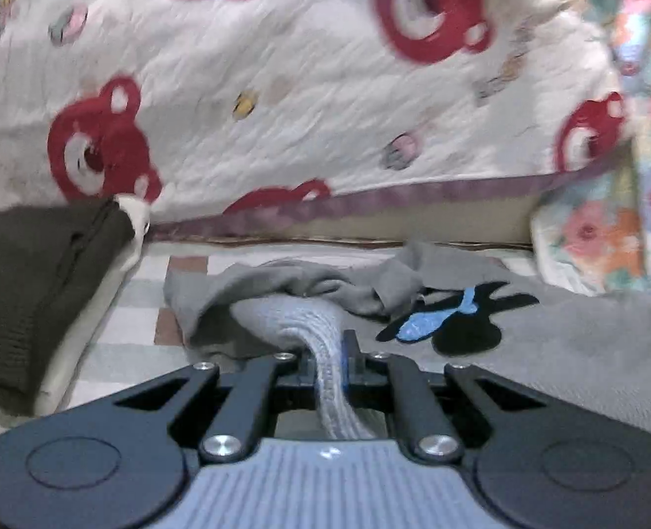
Along the optical axis, what's the offset from the folded dark brown knitted garment seen at (14, 294) to the checked pastel bed cover seen at (137, 323)? Measure in cm.
Answer:
15.2
the point at (164, 322) further from lens than the point at (257, 425)
Answer:
Yes
Give me the range from the camera to the point at (603, 280). Measure in cm.
Answer:
68.4
How far from the camera would you say the point at (347, 471) is? Measure in cm.
Answer:
5.5
depth from camera for the point at (64, 288)
Measure in cm.
Answer:
34.8
Quick one: depth of the point at (401, 411)? Measure in cm.
Answer:
7.4
What's the depth of the point at (563, 21) in this frame? Measure in cm.
Answer:
51.5
If you stretched a string from the folded dark brown knitted garment seen at (14, 294) straight to the point at (64, 288), how long would it be? Measure in cm.
Answer:
6.6
